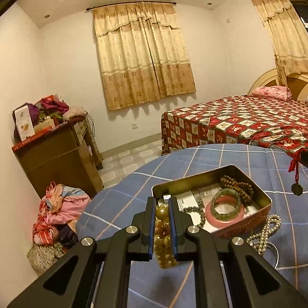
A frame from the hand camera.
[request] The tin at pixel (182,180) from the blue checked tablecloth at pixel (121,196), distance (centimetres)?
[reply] Approx. 16.1 cm.
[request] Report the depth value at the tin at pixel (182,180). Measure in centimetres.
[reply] Approx. 31.4 cm.
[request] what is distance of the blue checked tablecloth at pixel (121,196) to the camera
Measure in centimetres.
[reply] Approx. 35.7 cm.
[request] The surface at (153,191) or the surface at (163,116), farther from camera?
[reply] The surface at (163,116).
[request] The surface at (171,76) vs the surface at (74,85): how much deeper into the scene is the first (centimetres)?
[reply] Approx. 35.7 cm.
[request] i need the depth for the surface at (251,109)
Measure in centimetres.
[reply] Approx. 101.1 cm.
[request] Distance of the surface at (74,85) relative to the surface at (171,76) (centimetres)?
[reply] Approx. 154.4 cm.
